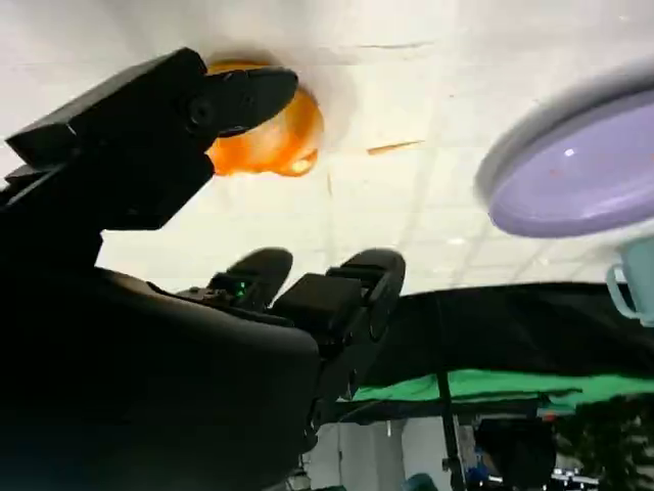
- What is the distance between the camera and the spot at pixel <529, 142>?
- The spot at pixel <529, 142> lies at roughly 303 millimetres from the camera.
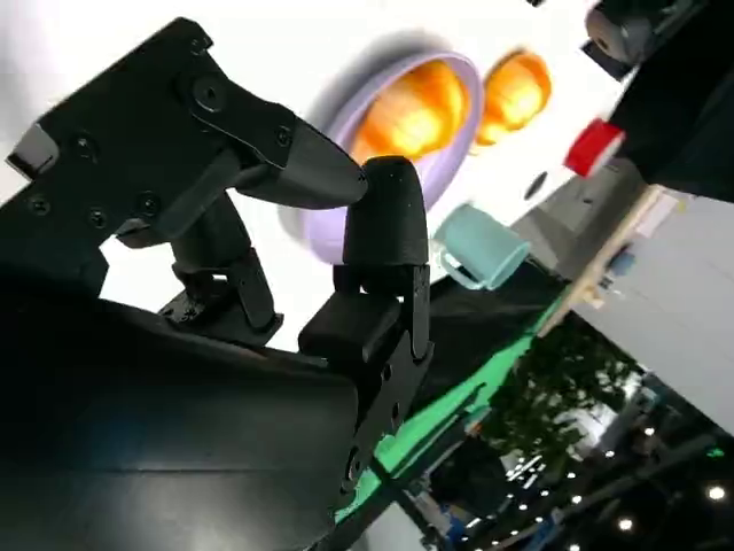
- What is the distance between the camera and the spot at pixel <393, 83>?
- The spot at pixel <393, 83> lies at roughly 298 millimetres from the camera.
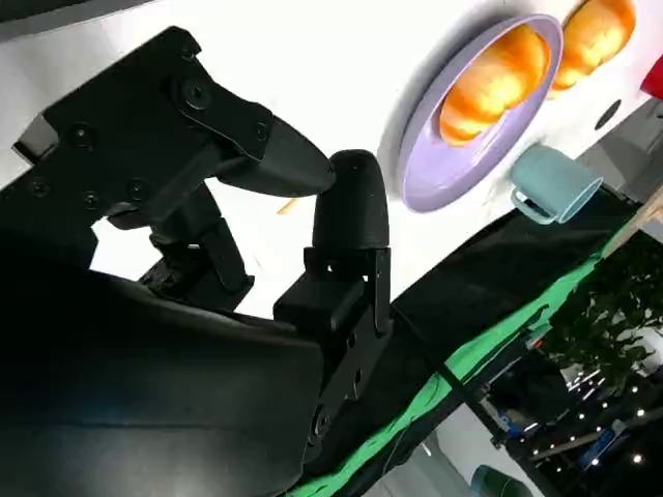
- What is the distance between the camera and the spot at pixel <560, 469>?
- The spot at pixel <560, 469> lies at roughly 5348 millimetres from the camera.
